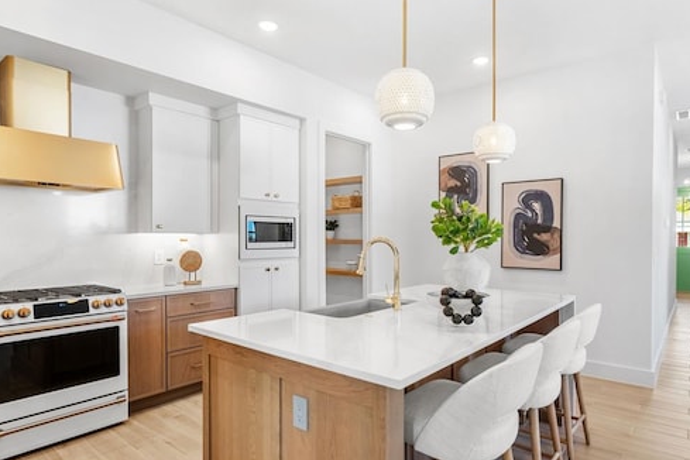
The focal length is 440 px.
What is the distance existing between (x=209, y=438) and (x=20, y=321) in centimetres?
151

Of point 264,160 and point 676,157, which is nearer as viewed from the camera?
point 264,160

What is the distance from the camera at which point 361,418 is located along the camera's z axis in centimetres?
142

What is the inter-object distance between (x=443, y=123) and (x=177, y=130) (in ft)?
9.06

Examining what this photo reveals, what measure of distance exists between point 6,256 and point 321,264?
2.45 metres

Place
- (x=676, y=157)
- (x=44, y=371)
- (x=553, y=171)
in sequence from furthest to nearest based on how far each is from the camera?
(x=676, y=157)
(x=553, y=171)
(x=44, y=371)

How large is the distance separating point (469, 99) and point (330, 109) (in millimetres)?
1499

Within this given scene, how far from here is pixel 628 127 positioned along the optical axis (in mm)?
3695

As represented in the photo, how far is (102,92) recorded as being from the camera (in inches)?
144

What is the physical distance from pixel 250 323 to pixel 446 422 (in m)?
0.99

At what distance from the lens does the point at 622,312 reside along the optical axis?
3710 millimetres

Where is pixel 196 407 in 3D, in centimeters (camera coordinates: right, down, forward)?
(-111, 135, 342)

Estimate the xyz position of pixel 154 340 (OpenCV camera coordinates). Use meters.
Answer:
(-1.40, 0.82, 3.38)

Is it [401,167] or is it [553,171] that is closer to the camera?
[553,171]

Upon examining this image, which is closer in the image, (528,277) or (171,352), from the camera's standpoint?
(171,352)

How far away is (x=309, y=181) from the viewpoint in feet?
14.4

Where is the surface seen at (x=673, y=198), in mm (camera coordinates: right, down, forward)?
(5443, -528, 6918)

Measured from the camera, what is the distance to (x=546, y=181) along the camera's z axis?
4164 mm

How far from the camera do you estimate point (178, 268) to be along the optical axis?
4028mm

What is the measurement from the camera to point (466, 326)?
6.39ft

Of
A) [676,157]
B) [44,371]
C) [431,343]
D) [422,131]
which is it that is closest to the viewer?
[431,343]

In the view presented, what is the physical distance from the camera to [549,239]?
4126mm

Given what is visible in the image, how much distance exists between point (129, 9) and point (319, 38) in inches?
54.0
